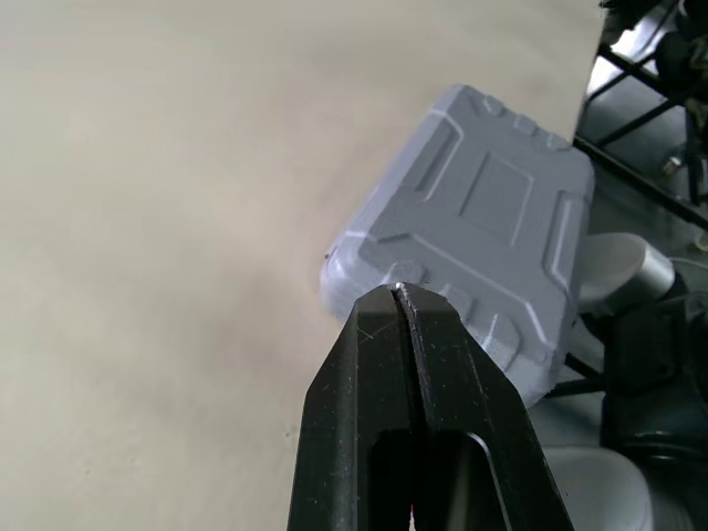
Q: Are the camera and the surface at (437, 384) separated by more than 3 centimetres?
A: yes
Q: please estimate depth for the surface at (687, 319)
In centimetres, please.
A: 30.9 centimetres
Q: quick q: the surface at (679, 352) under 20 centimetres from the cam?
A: no
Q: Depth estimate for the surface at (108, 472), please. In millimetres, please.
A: 186 millimetres
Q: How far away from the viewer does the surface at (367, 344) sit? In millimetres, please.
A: 68 millimetres
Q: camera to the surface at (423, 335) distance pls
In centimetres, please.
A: 7.0 centimetres
